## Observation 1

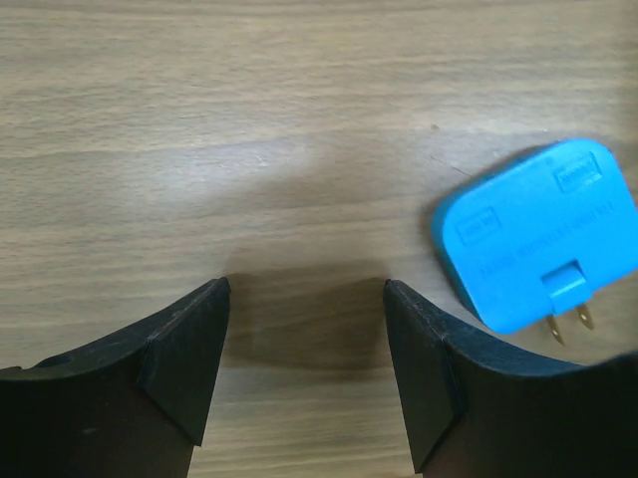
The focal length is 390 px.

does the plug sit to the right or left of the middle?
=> right
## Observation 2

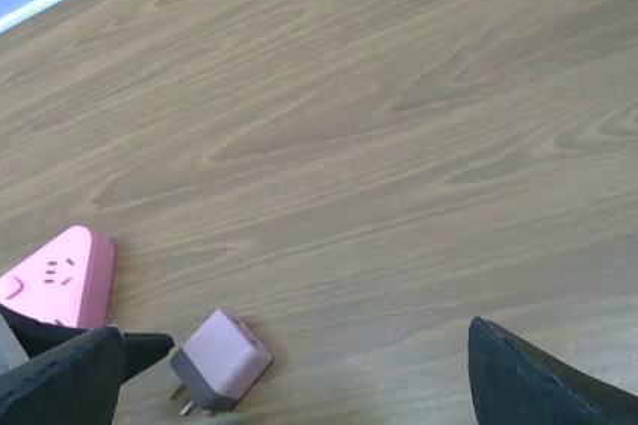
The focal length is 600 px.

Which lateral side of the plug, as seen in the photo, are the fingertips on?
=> right
